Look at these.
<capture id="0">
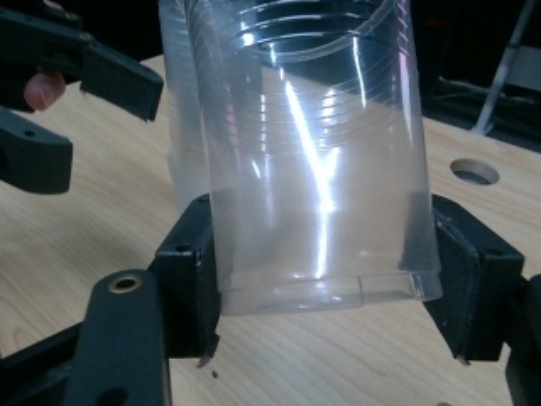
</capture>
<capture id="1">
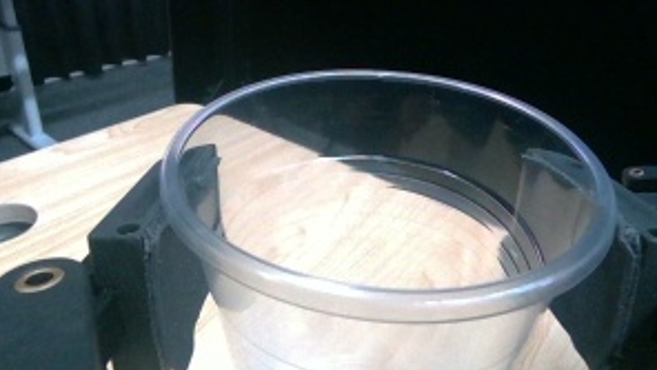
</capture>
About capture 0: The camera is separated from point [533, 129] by 163 centimeters.
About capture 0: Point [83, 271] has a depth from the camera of 29 centimeters.
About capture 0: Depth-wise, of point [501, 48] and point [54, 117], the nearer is point [54, 117].
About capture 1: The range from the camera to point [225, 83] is 143 centimeters.
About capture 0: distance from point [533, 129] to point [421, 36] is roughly 67 centimeters
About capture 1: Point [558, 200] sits 9 centimeters from the camera.
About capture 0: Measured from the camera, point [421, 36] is 172 centimeters away.
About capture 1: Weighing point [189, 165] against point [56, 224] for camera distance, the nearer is point [189, 165].
